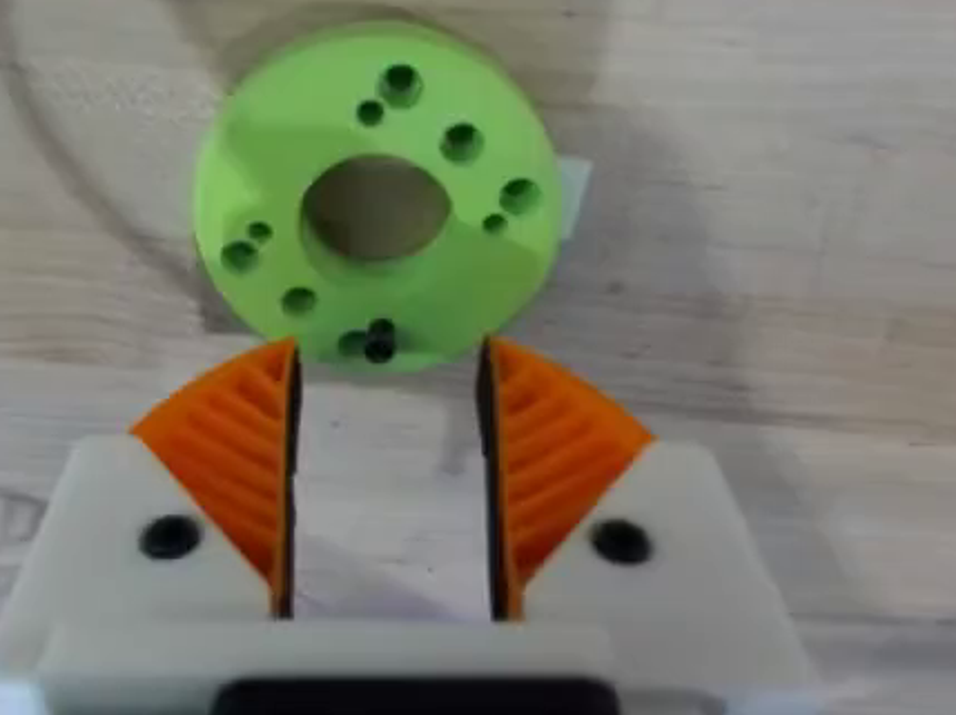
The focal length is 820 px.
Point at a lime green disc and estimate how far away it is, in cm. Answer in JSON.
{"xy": [377, 90], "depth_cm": 17.7}
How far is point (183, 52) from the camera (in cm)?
19.4
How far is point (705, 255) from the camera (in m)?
0.222
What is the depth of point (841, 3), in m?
0.187
